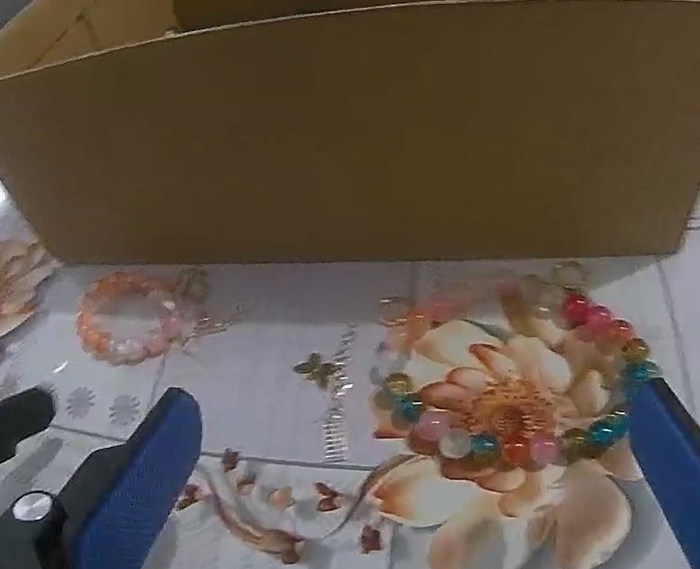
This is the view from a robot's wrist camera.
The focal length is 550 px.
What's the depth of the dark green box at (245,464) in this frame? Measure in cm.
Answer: not in frame
